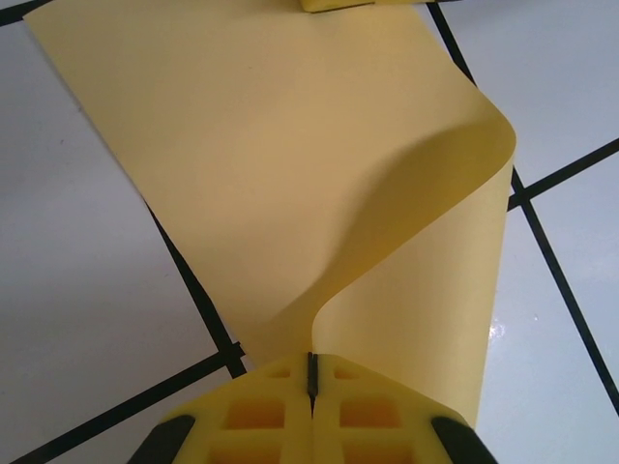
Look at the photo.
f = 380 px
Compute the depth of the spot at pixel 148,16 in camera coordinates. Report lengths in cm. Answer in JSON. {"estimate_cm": 10.1}
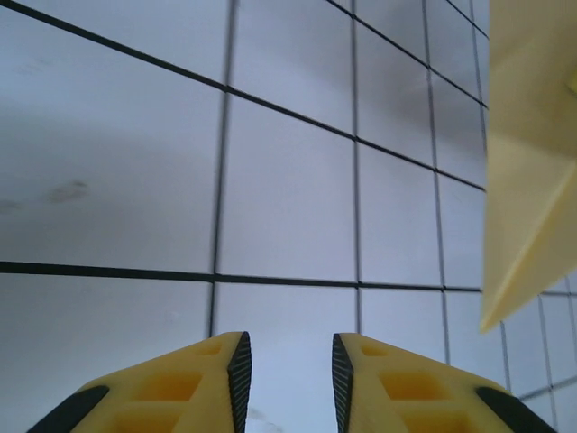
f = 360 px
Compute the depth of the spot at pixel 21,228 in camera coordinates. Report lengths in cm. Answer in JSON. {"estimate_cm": 12.8}
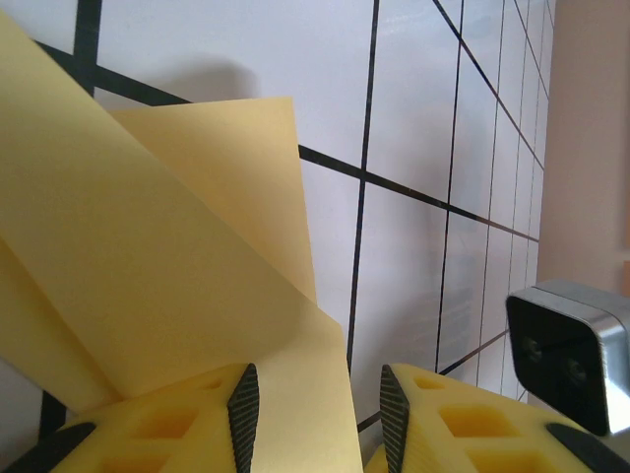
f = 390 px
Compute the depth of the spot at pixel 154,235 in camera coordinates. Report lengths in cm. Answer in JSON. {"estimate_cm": 7.8}
